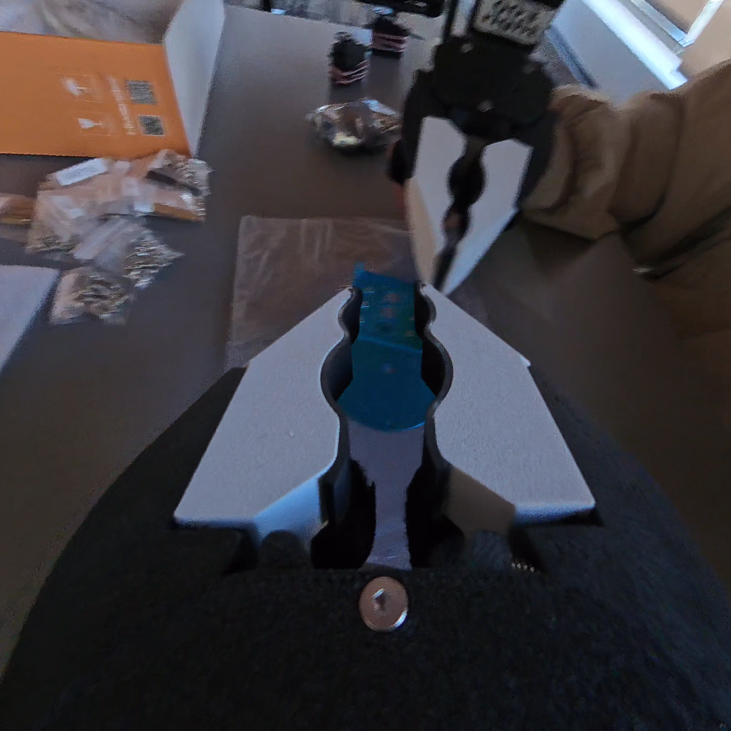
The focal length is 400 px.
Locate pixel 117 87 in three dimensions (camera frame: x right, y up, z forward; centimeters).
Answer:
(-17.6, 20.0, 27.8)

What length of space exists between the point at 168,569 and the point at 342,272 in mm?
251

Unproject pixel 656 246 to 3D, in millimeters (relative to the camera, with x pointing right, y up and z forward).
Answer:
(268, 110, 338)

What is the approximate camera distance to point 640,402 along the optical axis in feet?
0.862

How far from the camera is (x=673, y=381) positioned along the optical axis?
27.4cm

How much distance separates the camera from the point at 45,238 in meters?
0.273

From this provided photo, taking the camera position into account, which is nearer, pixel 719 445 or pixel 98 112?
pixel 719 445

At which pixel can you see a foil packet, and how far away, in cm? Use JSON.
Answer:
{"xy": [354, 124], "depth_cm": 34.6}

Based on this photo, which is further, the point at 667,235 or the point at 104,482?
the point at 667,235

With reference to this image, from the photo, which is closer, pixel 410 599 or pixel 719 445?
pixel 410 599

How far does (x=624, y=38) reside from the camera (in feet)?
6.620

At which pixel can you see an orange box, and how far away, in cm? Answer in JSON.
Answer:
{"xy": [35, 98], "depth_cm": 28.0}

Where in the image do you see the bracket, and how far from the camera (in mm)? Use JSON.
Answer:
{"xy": [385, 365], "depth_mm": 193}

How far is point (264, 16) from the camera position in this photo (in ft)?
1.690

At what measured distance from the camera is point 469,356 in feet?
0.318

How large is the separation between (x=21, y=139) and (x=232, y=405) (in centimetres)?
36.7

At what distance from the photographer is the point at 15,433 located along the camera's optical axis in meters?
0.214

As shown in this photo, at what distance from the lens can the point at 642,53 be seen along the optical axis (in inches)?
74.88

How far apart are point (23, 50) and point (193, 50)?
0.432 feet

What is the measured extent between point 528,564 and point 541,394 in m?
0.035
